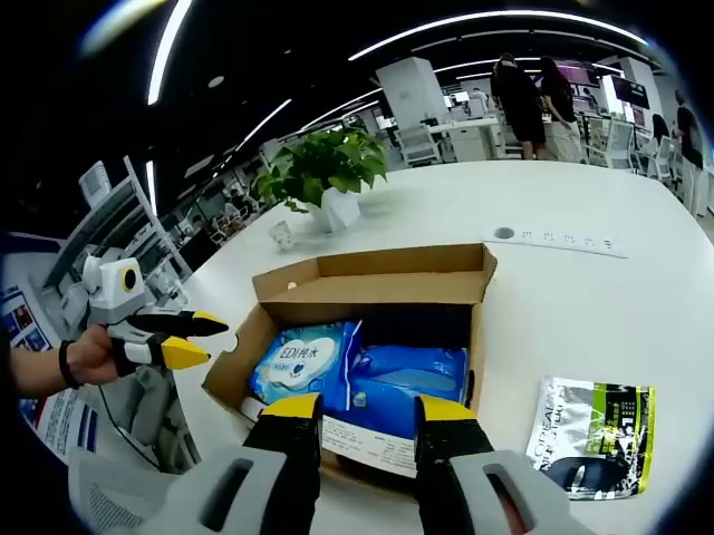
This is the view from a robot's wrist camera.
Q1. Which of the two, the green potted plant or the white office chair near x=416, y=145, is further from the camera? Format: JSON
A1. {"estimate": "white office chair"}

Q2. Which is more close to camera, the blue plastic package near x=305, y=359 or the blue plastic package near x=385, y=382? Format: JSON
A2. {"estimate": "blue plastic package near x=385, y=382"}

